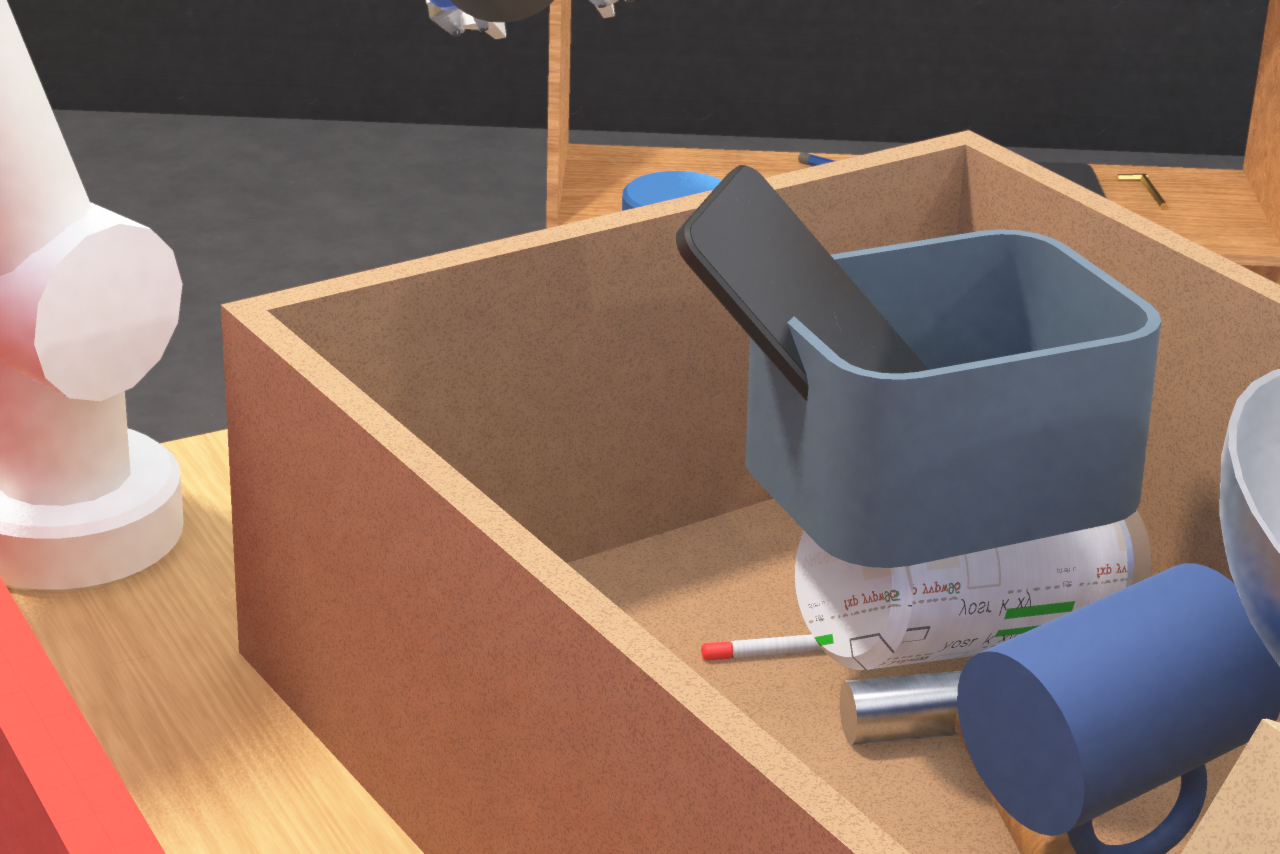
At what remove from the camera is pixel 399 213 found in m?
3.704

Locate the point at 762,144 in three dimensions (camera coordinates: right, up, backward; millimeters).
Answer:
(196, 451, -3993)

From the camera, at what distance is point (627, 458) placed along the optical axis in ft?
3.834

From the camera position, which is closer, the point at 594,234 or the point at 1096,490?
the point at 1096,490

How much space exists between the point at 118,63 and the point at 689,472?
298.1 centimetres

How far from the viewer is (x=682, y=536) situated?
1.200 m

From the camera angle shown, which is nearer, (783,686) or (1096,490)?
(1096,490)

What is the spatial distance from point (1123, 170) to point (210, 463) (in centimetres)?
122.4

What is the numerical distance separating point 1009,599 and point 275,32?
10.093 feet

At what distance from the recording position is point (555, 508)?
1156 mm

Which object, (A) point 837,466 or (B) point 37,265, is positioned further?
(B) point 37,265

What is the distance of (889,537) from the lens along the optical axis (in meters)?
0.978

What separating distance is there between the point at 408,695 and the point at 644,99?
3100 millimetres

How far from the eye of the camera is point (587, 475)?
1.159m

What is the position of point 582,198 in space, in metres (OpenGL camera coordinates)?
(-0.050, 0.198, -2.162)

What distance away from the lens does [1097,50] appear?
3938 mm

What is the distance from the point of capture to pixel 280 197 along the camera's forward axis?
3.742m

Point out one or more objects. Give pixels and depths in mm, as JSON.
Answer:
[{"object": "mug", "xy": [1118, 706], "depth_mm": 889}]
